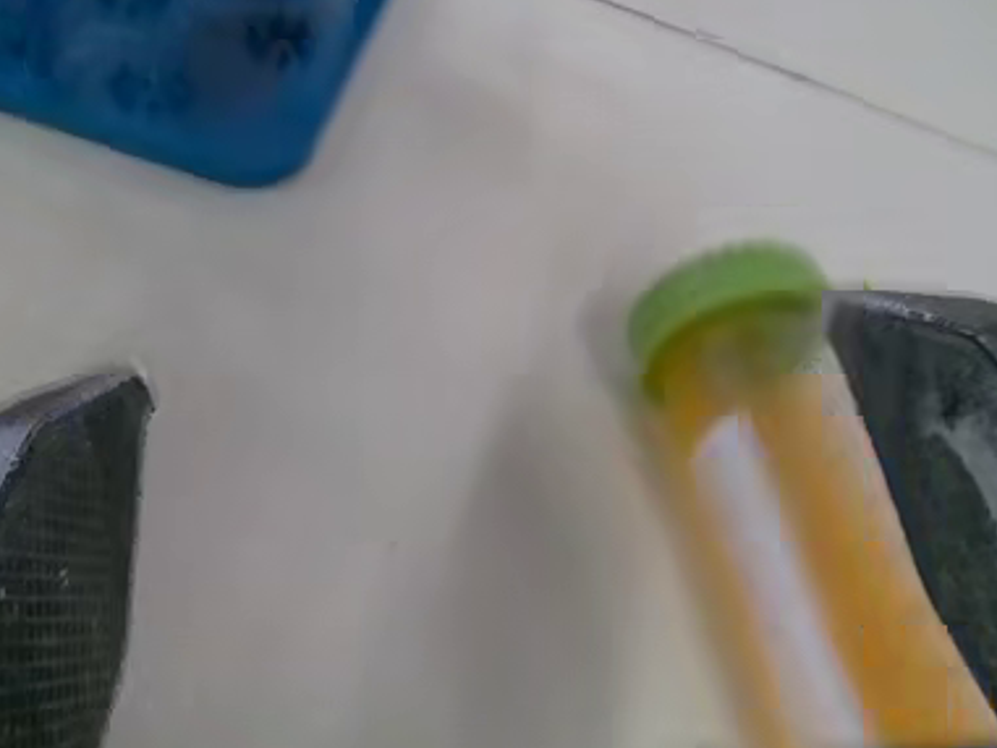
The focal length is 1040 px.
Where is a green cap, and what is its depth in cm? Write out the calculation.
Pixel: (747, 273)
Opposite edges: (631, 347), (802, 251)
Size in pixels = √((802 − 631)² + (347 − 251)²) = 196 px
Actual size ≈ 3.1 cm
Depth = focal length × actual size / size in pixels = 1040 × 3.1 / 196 = 16.4 cm
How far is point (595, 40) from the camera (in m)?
0.26
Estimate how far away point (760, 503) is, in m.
0.15
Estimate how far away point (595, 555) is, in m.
0.16
